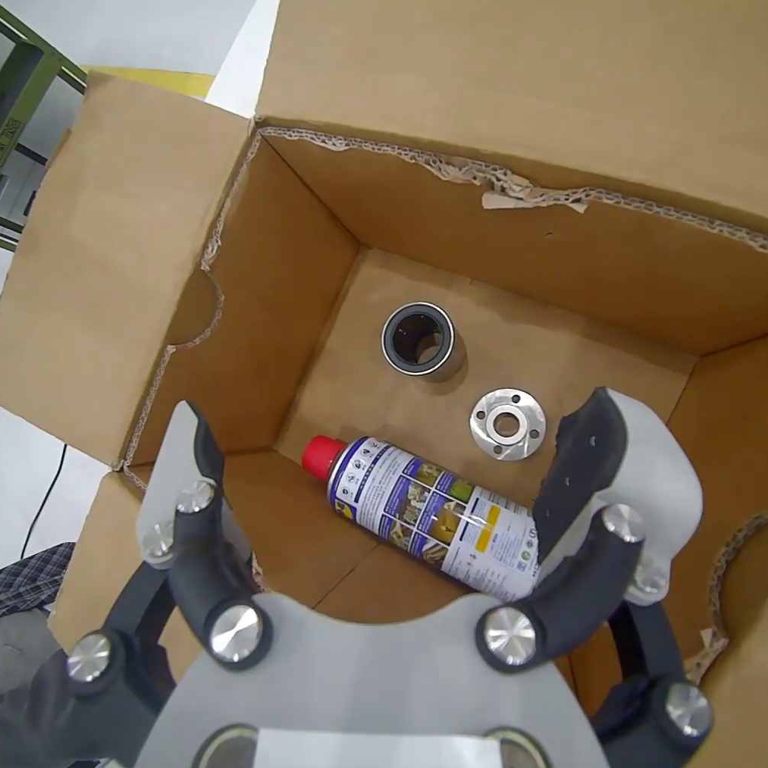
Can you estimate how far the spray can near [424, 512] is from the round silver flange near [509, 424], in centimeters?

10.0 centimeters

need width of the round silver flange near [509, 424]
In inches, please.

2.3 inches

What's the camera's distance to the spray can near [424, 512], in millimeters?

239 millimeters

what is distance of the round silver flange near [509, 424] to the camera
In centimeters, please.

28.5 centimeters

